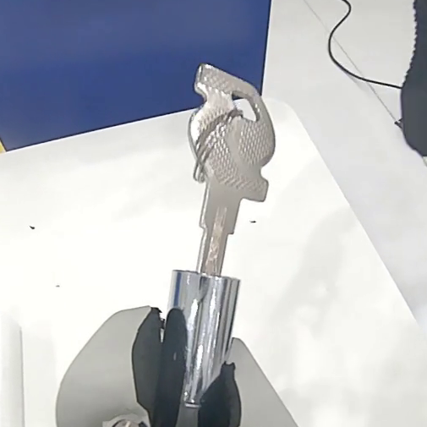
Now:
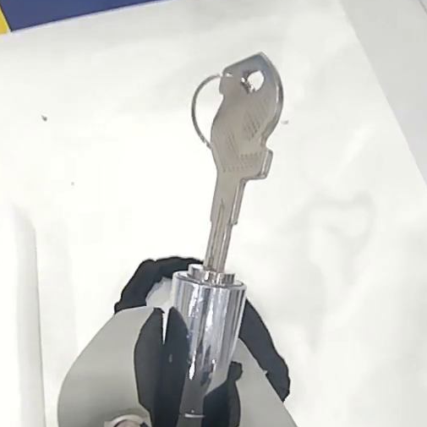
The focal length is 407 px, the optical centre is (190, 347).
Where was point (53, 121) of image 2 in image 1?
[40, 232]
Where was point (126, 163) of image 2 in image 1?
[108, 265]
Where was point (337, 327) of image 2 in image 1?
[316, 412]
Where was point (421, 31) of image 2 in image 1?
[379, 122]
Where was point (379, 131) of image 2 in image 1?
[340, 224]
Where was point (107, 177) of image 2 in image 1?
[90, 278]
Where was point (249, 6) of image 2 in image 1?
hidden
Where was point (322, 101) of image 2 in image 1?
[286, 200]
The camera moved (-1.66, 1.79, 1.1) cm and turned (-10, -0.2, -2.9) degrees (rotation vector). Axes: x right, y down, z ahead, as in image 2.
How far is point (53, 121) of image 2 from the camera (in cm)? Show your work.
Match in image 1: (40, 232)
Lens distortion: too large to triangulate
Depth ≈ 42.8 cm
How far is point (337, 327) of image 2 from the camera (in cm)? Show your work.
Match in image 1: (316, 412)
Lens distortion: small
With the camera's turn undone = (316, 412) rotated by (10, 0.2, 2.9) degrees = (314, 347)
Shift in x = 314 − 337 = -23 px
Pixels from centre = 314 − 190 = 124 px
Depth = (focal length × move right − pixels from centre × move ahead) ÷ shift = (407 × (-1.66) − 124 × 1.1) ÷ (-23) = (-675.62 − 136.4) ÷ (-23) = -812.02 ÷ (-23) = 35.3 cm
